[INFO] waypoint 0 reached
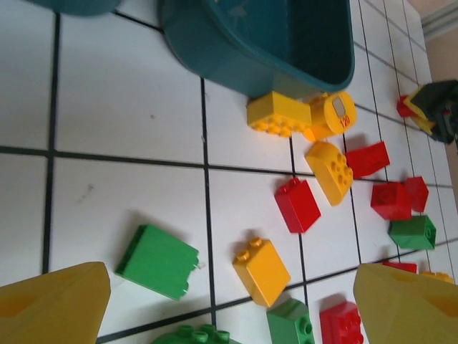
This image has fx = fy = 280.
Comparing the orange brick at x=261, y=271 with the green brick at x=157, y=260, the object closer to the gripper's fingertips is the green brick.
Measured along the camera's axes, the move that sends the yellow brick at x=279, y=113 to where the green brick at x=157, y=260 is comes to 0.081m left, 0.097m down and 0.063m back.
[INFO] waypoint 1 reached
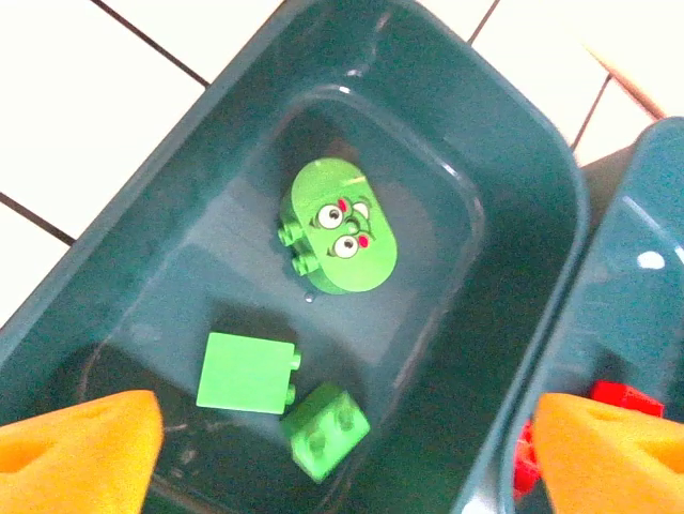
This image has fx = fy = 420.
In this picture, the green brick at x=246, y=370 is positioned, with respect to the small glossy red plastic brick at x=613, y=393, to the left.
